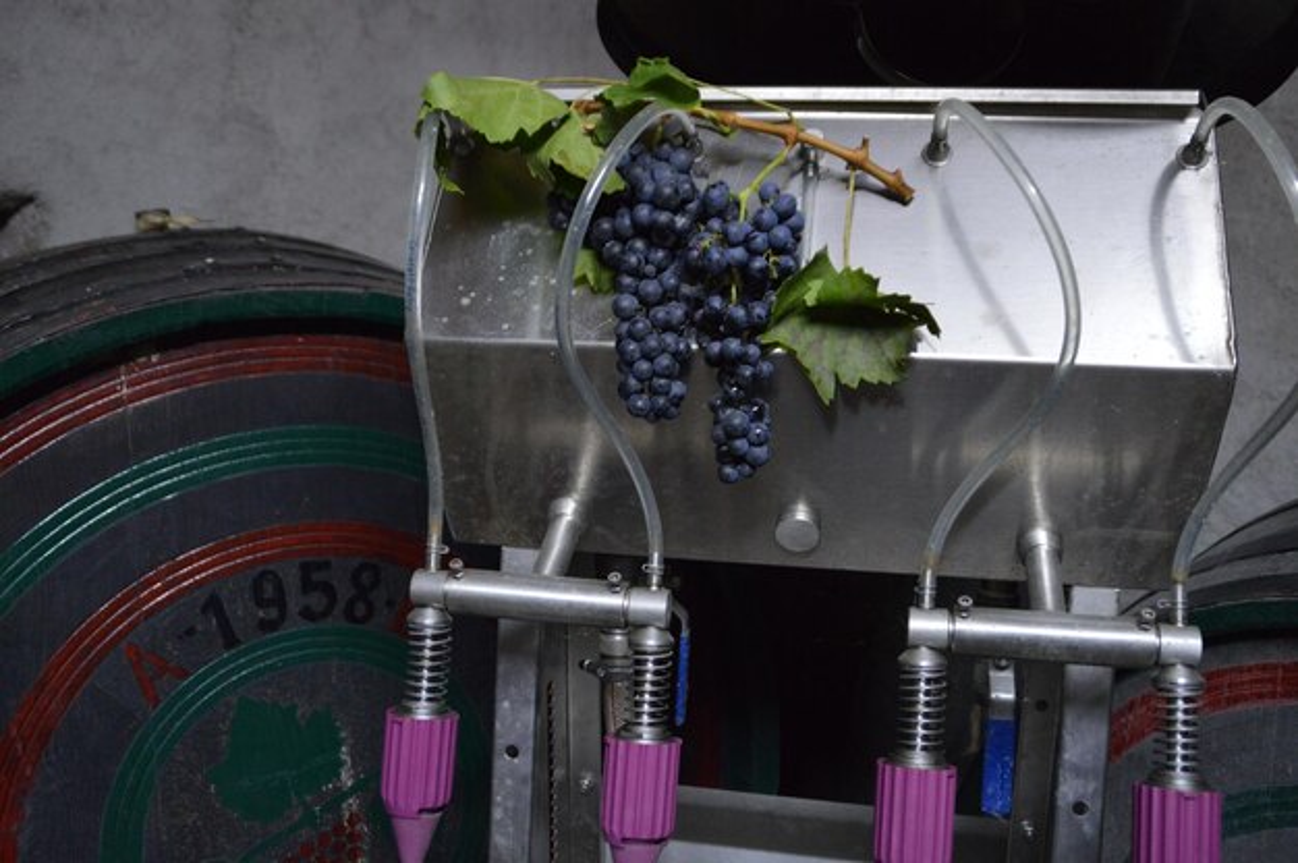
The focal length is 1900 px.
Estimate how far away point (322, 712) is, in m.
1.320
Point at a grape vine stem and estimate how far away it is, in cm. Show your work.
Position in the image: (793, 137)
Endpoints: (577, 100), (913, 191)
Size in pixels = sqrt((913 - 577)**2 + (191 - 100)**2) = 348 px
Physical size ~ 18.5 cm
Depth = focal length * physical size / size in pixels = 1900 * 18.5 / 348 = 101.0 cm
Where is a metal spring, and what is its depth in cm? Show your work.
Position in the image: (921, 708)
Endpoints: (921, 764), (923, 648)
Size in pixels = sqrt((923 - 921)**2 + (764 - 648)**2) = 116 px
Physical size ~ 5.9 cm
Depth = focal length * physical size / size in pixels = 1900 * 5.9 / 116 = 96.6 cm
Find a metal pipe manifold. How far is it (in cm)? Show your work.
Position in the image: (1056, 637)
Endpoints: (911, 627), (1201, 648)
Size in pixels = sqrt((1201 - 911)**2 + (648 - 627)**2) = 291 px
Physical size ~ 14.6 cm
Depth = focal length * physical size / size in pixels = 1900 * 14.6 / 291 = 95.3 cm
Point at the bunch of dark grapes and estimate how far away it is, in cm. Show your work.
Position in the image: (695, 291)
Endpoints: (662, 142), (737, 478)
Size in pixels = sqrt((737 - 662)**2 + (478 - 142)**2) = 344 px
Physical size ~ 17.6 cm
Depth = focal length * physical size / size in pixels = 1900 * 17.6 / 344 = 97.2 cm
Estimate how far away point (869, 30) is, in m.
1.284
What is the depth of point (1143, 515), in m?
1.002
